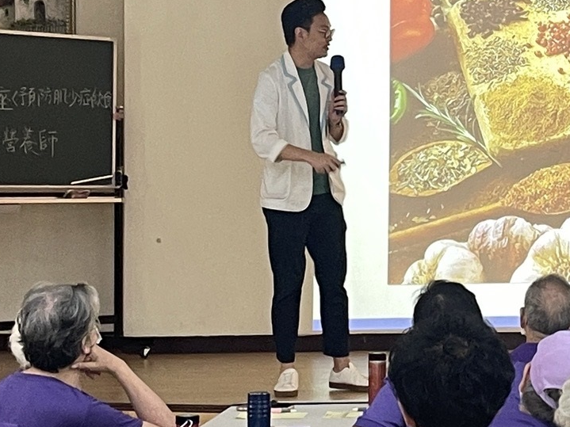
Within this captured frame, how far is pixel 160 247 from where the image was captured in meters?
8.52

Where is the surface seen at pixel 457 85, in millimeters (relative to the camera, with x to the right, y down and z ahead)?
(929, -696, 8295)

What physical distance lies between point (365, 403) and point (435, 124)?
3.57 meters

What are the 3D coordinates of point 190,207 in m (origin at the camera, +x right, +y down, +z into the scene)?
(-0.50, -0.03, 8.49)

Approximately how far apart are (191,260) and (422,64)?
1.64 m

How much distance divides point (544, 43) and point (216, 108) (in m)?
1.80

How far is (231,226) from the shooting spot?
8.46 m

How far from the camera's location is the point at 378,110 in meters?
8.34

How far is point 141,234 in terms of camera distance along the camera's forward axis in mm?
8533

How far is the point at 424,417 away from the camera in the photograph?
240cm

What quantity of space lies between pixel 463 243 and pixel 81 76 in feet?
7.14

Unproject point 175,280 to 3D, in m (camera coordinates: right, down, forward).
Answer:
(-0.58, 0.36, 8.51)

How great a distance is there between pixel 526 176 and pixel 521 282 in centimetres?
58

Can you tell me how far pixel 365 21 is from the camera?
27.4ft

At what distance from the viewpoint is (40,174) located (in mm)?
8187

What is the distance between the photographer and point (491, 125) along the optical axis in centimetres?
827

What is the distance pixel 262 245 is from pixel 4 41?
1.68 m

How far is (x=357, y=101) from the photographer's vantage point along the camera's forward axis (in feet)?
27.4
